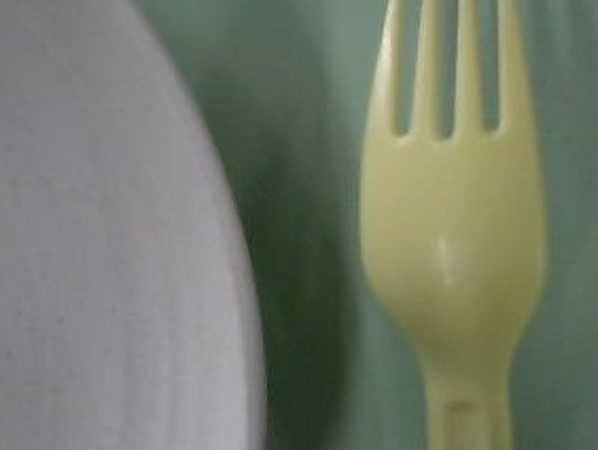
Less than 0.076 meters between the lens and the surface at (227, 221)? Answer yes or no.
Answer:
no
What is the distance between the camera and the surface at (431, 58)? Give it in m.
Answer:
0.151 meters
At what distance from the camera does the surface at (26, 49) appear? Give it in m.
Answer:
0.158 meters
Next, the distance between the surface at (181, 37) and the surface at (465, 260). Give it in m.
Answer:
0.059 meters
